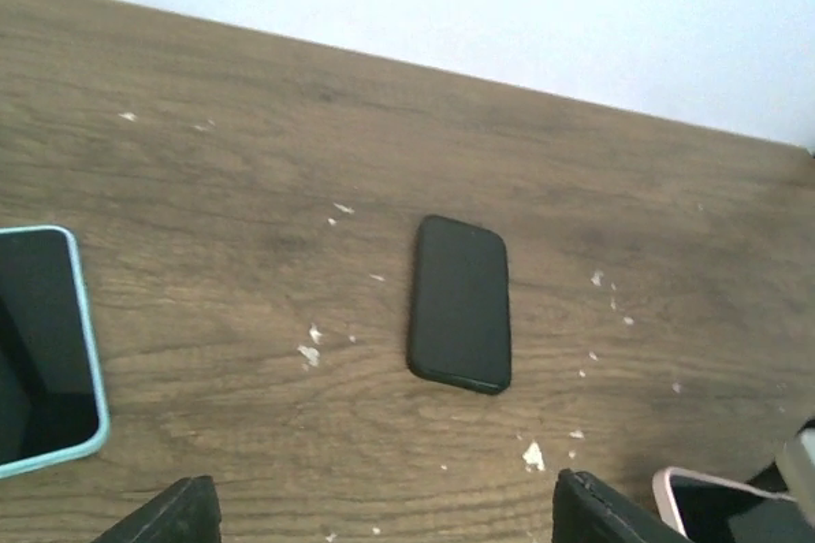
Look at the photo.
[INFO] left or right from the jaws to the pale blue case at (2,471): left
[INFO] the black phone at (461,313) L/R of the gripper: right
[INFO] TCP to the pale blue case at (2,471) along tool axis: 126mm
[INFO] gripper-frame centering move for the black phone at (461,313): right by 57mm / down by 96mm
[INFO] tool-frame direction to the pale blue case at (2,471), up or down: down
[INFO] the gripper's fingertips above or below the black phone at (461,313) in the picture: below
